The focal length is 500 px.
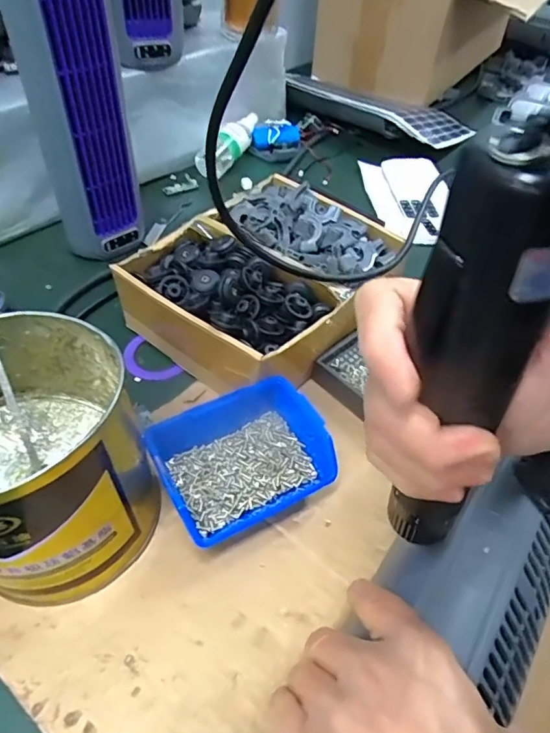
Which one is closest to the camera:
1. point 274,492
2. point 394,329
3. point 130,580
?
point 394,329

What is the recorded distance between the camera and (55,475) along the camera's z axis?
23.4 centimetres

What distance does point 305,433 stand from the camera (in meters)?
0.360

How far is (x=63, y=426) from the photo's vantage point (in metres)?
0.331

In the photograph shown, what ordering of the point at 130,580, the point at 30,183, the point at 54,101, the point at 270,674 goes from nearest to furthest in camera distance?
the point at 270,674 → the point at 130,580 → the point at 54,101 → the point at 30,183

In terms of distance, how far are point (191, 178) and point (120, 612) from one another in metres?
0.514

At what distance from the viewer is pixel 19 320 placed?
29.2 cm

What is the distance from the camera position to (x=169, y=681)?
10.79 inches

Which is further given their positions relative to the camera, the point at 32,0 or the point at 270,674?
the point at 32,0

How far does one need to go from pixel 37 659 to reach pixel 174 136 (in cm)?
56.0

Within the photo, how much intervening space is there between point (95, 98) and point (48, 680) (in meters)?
0.425

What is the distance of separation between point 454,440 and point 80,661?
24.1 cm

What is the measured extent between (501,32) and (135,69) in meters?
0.704

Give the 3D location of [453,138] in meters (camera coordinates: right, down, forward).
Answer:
(0.266, -0.341, 0.750)

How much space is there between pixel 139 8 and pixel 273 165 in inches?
9.29

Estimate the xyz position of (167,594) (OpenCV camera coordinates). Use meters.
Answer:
(-0.065, 0.138, 0.304)

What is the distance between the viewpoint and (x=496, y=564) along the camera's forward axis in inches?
9.79

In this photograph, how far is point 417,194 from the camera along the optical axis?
2.156 feet

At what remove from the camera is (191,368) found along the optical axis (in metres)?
0.416

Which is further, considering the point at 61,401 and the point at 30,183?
the point at 30,183

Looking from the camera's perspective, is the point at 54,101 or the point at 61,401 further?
the point at 54,101

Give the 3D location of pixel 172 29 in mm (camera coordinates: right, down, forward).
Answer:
(-112, -366, 545)

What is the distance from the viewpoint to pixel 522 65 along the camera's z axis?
0.946 m
